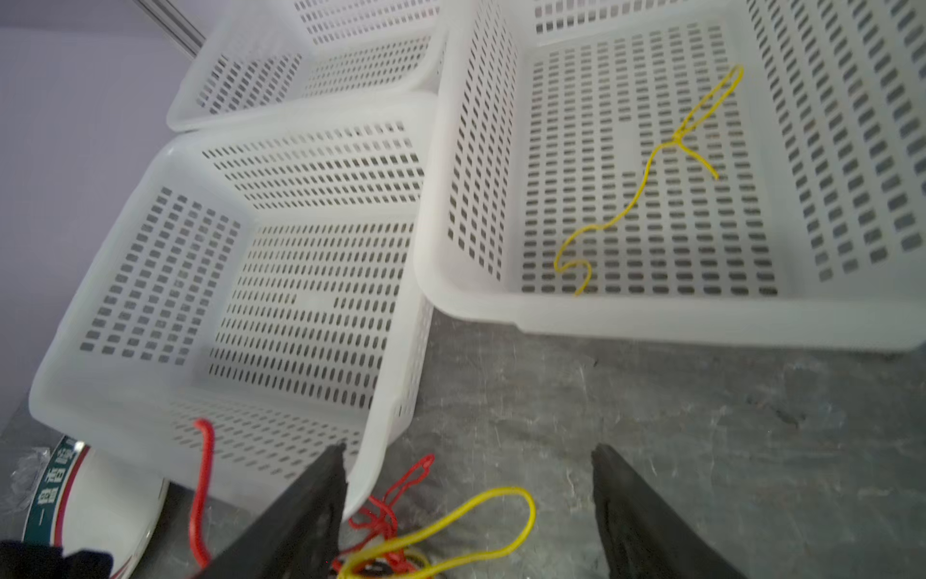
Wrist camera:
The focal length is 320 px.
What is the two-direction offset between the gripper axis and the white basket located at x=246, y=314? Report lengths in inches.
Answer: left: 9.6 inches and down: 4.3 inches
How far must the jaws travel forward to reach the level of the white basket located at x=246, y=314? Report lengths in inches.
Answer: about 9.7 inches
